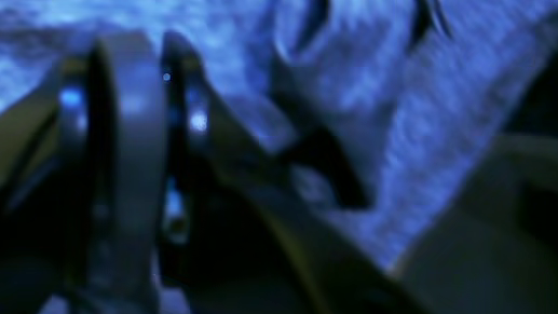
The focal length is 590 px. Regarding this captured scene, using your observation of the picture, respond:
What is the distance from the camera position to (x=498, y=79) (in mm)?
232

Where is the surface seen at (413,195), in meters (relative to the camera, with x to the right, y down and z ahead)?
(0.043, 0.012, 0.215)

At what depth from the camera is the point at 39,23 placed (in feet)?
0.403

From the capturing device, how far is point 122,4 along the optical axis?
13.5cm

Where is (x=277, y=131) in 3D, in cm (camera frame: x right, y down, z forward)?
(-0.1, -0.7, 16.3)

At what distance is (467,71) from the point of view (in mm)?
223

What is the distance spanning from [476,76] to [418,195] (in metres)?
0.048

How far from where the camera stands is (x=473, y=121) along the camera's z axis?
9.02 inches

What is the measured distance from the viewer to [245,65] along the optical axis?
0.512ft

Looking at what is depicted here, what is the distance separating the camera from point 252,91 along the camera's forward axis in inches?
6.21

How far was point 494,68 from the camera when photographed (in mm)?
230

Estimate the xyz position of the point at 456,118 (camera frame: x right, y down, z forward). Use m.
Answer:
(0.058, -0.014, 0.223)

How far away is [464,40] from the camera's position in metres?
0.222
